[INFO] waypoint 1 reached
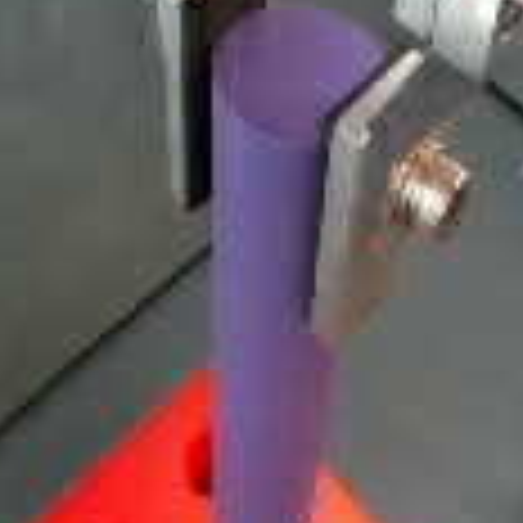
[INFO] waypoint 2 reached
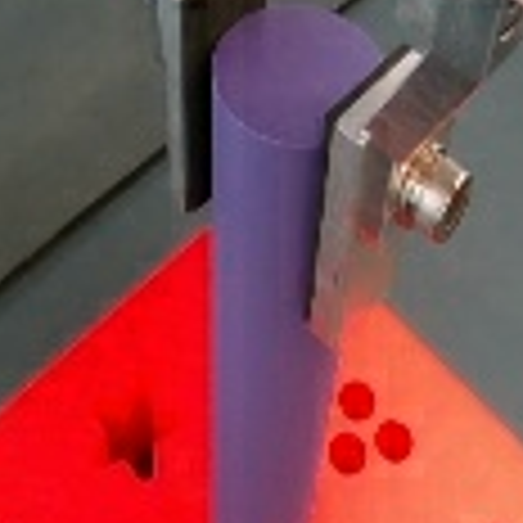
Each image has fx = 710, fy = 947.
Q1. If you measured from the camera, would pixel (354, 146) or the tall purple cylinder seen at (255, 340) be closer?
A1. Pixel (354, 146)

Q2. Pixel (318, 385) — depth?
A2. Approximately 0.167 m

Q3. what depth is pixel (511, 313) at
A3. Approximately 0.388 m

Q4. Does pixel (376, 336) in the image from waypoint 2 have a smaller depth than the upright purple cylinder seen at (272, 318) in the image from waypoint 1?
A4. Nope

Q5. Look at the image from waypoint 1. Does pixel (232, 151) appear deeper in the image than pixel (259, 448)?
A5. Nope

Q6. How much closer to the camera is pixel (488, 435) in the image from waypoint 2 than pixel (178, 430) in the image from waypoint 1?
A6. 0.093 m

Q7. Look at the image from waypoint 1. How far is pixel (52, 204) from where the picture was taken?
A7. Approximately 0.446 m

